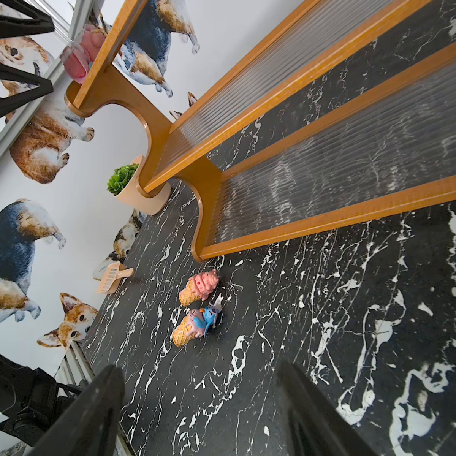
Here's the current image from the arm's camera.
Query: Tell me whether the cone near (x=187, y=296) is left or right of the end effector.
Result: Left
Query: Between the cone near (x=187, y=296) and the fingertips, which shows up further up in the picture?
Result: The cone near (x=187, y=296)
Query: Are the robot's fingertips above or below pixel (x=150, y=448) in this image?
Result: Above
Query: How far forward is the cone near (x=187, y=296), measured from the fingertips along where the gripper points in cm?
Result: 25.7 cm
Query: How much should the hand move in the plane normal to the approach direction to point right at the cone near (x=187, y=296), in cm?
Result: Left: 2.4 cm; down: 18.1 cm
